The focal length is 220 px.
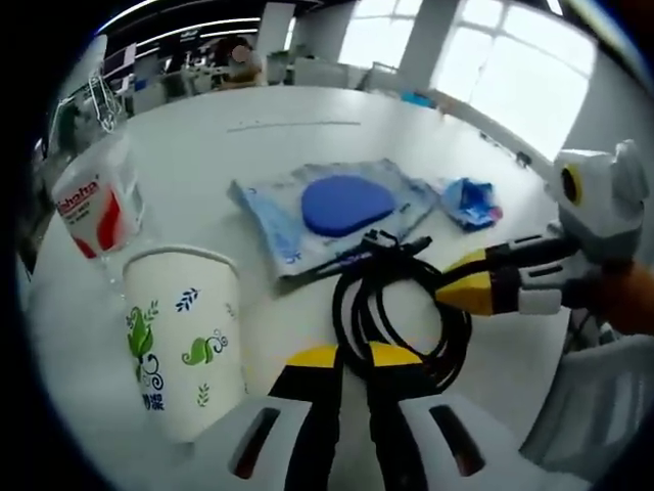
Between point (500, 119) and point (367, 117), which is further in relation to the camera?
point (500, 119)

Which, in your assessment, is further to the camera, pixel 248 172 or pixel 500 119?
pixel 500 119

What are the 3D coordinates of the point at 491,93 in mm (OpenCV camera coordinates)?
(1540, -1716, 1475)

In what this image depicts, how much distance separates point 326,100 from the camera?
1.864ft

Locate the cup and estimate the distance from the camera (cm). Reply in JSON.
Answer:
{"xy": [184, 338], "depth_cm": 6.1}

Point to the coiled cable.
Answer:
(393, 307)

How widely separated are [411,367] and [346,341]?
0.057 m

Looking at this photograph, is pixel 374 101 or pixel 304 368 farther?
pixel 374 101

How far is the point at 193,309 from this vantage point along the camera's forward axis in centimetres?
7.0

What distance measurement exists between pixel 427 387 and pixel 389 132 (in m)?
0.506

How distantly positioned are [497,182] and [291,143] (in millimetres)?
493

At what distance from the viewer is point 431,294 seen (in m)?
0.171

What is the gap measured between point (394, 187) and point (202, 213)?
214mm

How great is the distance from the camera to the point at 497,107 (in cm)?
151.0

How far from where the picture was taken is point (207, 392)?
2.22 inches

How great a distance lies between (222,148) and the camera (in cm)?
25.8

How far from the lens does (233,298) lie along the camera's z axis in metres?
0.093

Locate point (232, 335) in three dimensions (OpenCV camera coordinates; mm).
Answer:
(-52, 37, 82)

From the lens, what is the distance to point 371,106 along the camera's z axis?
24.59 inches
